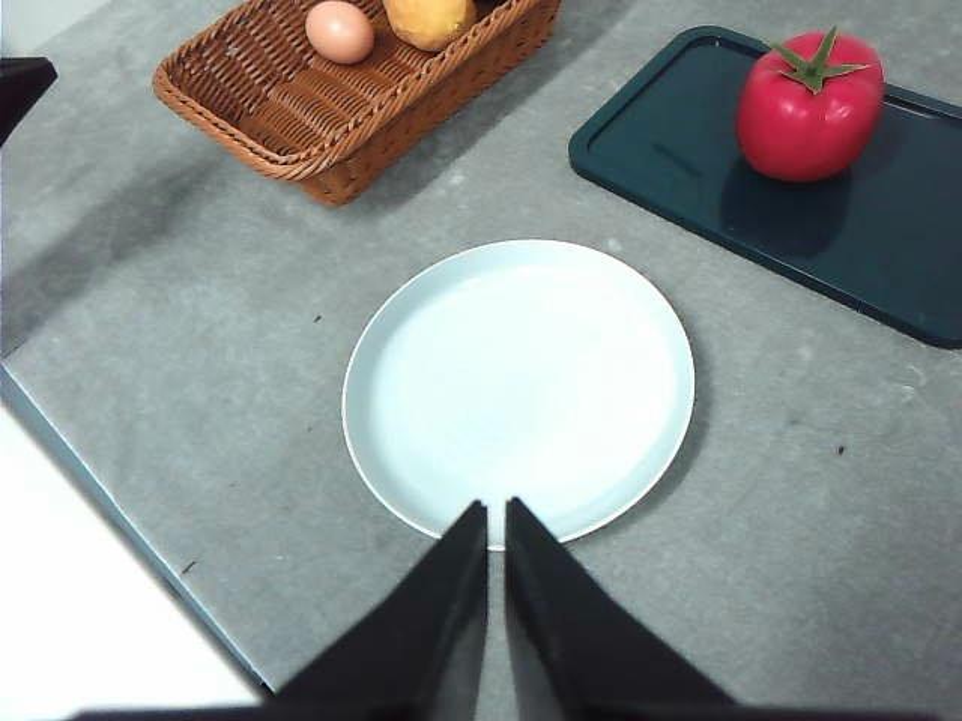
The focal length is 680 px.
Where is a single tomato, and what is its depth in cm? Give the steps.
Pixel: (807, 105)
Opposite edges: (744, 84), (874, 128)
Apparent size = sqrt((874 - 744)**2 + (128 - 84)**2) = 137 px
Actual size ~ 7.2 cm
Depth = focal length * actual size / apparent size = 680 * 7.2 / 137 = 35.7 cm
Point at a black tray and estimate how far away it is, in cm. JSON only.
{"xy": [677, 150], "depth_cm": 44.0}
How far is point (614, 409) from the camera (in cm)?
35.2
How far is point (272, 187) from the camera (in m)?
0.498
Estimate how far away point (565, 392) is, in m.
0.363
